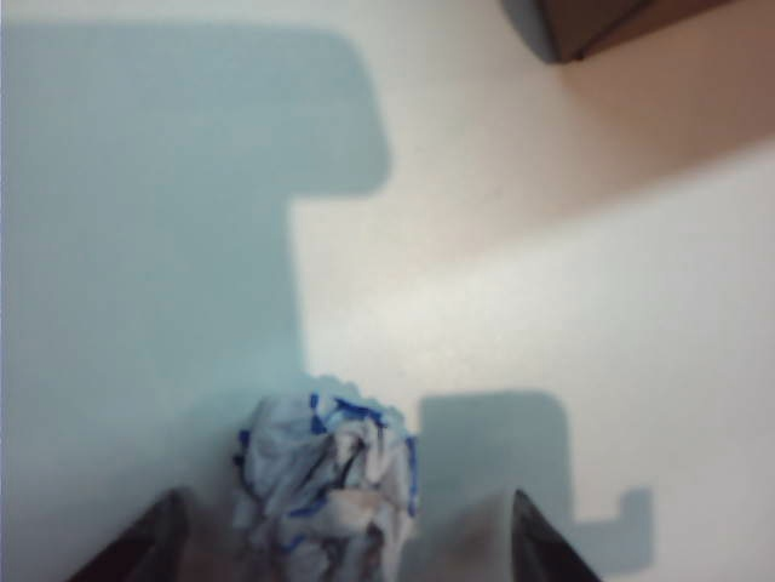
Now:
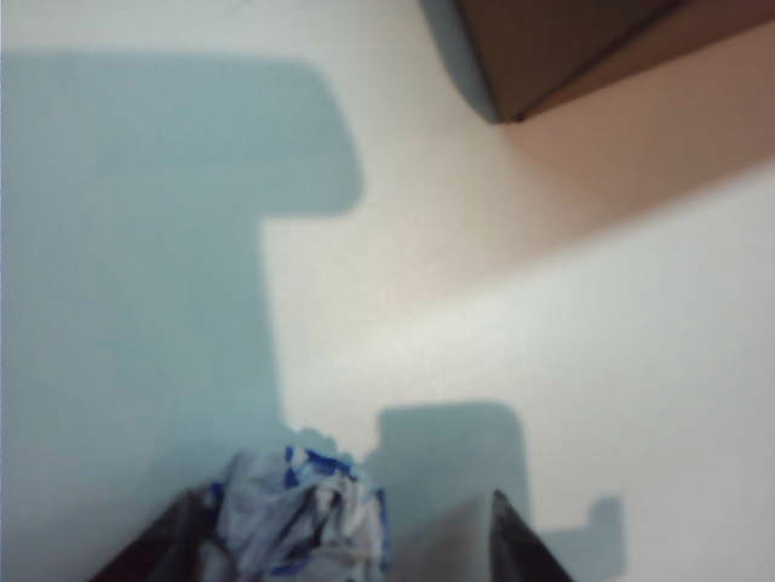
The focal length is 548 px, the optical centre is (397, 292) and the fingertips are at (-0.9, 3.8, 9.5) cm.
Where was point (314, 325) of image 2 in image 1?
[341, 284]
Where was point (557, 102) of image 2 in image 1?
[617, 41]
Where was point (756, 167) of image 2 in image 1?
out of view
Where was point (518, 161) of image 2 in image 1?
[574, 105]
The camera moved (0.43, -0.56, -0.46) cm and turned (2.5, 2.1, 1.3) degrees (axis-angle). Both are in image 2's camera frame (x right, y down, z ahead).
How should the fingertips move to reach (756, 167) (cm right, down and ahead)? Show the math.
In image 1: out of view, so can't triangulate
Estimated depth ≈ 12.0 cm
Right of the camera = (x - centre x) · depth / focal length = (756 - 397) · 12.0 / 548 = 7.9 cm
Down from the camera = (y - centre y) · depth / focal length = (167 - 292) · 12.0 / 548 = -2.7 cm
From the fingertips = (right, down, depth) - fingertips = (7.9, -2.7, 12.0) - (-0.9, 3.8, 9.5) = (8.8, -6.5, 2.5) cm
Is that point where the fingertips would close? no
